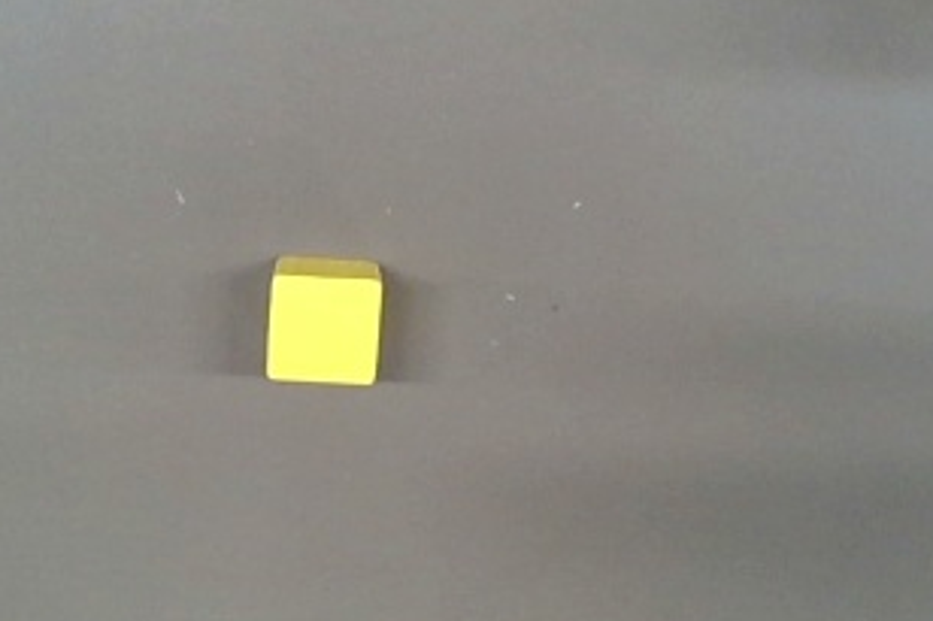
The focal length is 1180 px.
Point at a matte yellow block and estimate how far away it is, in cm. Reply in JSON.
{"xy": [325, 325], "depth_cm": 53.1}
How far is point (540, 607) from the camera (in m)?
0.613
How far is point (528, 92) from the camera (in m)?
0.561
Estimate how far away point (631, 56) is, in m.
0.558
